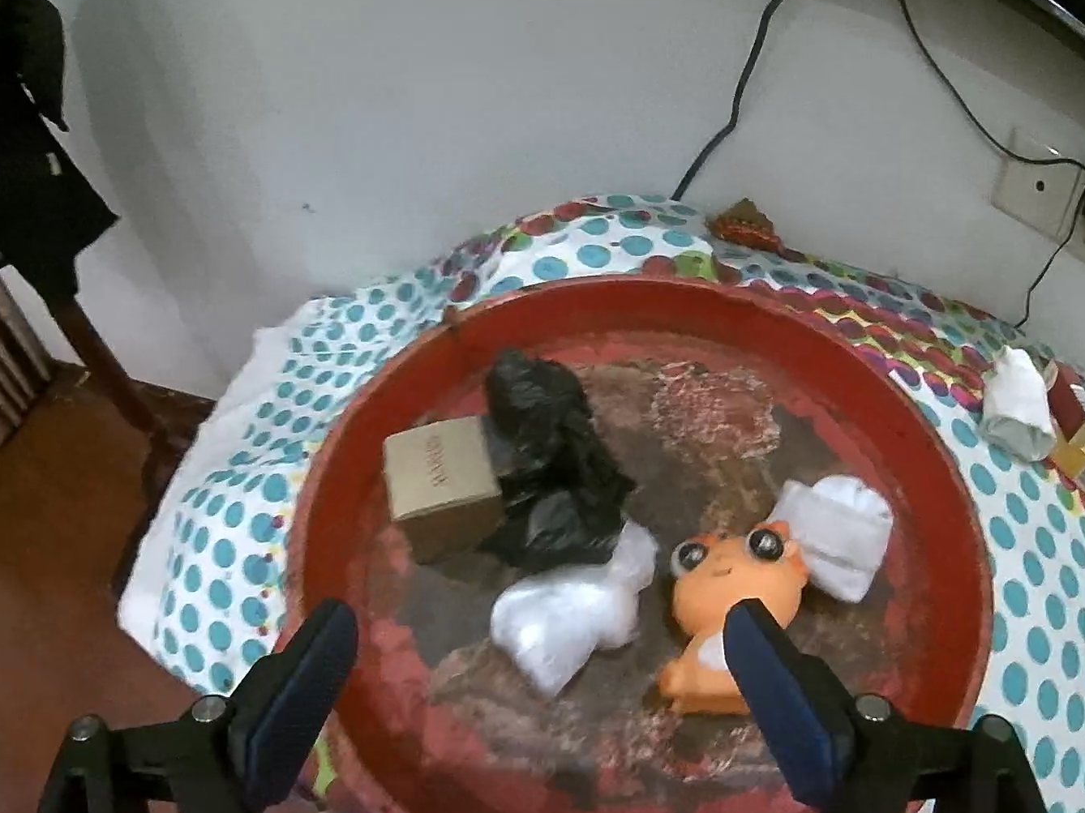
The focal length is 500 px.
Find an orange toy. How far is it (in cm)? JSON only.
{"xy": [729, 569], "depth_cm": 17.1}
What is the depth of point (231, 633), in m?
0.335
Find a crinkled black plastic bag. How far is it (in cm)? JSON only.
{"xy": [567, 489], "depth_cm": 19.6}
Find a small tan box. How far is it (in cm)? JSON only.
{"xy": [445, 496], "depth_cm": 19.5}
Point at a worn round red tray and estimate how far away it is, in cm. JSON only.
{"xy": [589, 807], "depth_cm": 15.9}
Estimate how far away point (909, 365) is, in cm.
29.3
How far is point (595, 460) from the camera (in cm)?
19.8
